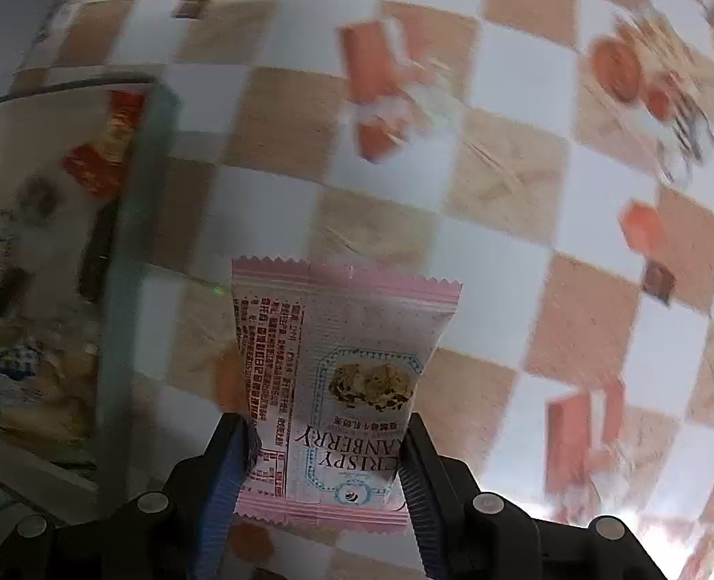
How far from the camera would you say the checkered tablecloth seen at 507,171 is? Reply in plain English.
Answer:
Roughly 224 millimeters from the viewpoint.
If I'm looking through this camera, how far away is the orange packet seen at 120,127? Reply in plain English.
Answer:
Roughly 211 millimeters from the viewpoint.
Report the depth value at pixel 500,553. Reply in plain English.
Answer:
The camera is 62 millimeters from pixel 500,553.
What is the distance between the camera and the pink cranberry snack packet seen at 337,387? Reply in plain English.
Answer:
Around 110 millimeters.
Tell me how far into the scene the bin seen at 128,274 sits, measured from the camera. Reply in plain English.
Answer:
About 220 millimeters from the camera.
